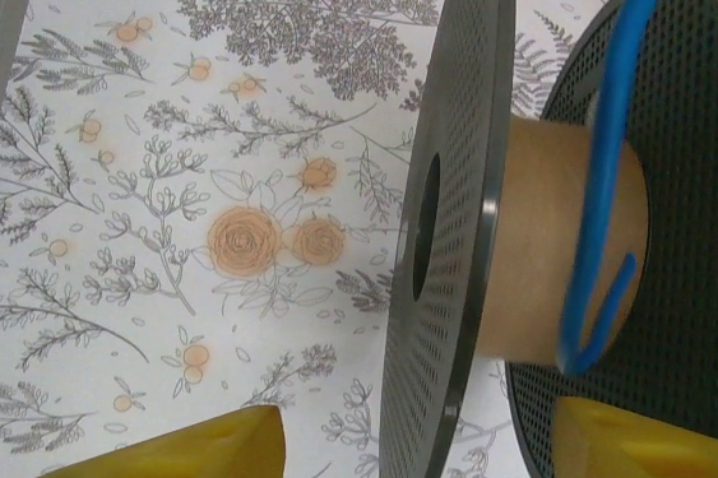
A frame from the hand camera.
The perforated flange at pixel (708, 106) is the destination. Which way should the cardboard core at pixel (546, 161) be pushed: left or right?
Right.

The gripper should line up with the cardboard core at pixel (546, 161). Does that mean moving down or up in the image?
Up.

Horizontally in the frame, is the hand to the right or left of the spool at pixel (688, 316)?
Left.

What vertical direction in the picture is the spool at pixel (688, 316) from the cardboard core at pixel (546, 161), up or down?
Down.

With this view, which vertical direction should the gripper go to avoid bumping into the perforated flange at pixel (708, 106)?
Down.

